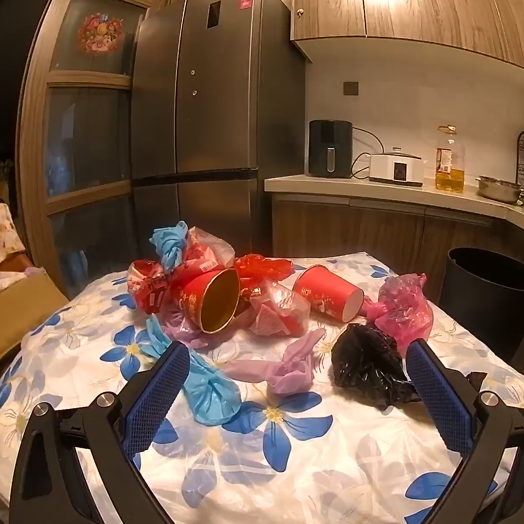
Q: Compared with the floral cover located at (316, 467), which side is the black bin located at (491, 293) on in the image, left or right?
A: right
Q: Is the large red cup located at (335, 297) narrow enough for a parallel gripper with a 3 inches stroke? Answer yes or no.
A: yes
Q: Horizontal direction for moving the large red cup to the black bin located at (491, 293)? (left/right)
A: right
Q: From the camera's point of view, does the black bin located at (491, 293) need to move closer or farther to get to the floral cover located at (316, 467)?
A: closer
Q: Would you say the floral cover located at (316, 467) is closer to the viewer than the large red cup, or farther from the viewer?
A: closer
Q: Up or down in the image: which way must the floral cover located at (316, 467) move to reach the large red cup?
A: up
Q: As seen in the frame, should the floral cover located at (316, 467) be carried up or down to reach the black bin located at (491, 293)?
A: up
